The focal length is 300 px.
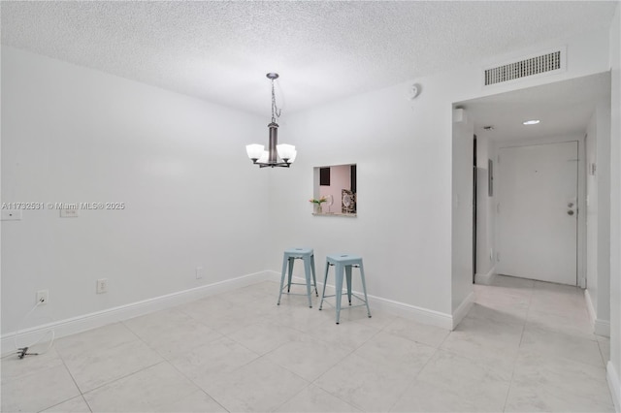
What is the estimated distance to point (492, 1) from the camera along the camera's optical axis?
1.79 meters

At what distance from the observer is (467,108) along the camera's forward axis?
2863mm

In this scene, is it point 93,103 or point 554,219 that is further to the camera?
point 554,219

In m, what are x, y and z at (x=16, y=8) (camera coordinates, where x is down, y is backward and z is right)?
(-1.25, -1.87, -1.85)

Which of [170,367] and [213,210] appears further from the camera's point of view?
[213,210]

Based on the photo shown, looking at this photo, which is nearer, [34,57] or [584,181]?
[34,57]

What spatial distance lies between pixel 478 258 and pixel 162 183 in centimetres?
423

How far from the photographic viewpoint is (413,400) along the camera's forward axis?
5.70 feet

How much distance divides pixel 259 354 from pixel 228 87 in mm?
2603

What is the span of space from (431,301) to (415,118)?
178 cm

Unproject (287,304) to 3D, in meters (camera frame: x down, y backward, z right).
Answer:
(1.10, -3.29, -0.25)

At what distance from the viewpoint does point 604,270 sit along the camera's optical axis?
260cm

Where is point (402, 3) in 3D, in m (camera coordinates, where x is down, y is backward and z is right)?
(-1.25, -1.81, 0.56)

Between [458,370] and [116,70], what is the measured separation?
12.3 ft

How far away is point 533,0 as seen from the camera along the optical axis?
1.78 meters

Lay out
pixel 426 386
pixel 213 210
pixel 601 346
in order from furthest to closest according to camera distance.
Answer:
pixel 213 210 > pixel 601 346 > pixel 426 386

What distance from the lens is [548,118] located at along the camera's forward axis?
3.18 metres

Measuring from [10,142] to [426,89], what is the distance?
11.7 feet

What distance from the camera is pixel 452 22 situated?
200 cm

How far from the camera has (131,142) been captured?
117 inches

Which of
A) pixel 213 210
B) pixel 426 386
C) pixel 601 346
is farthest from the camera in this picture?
pixel 213 210

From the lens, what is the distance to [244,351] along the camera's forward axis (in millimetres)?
2297

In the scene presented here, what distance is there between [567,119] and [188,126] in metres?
4.22
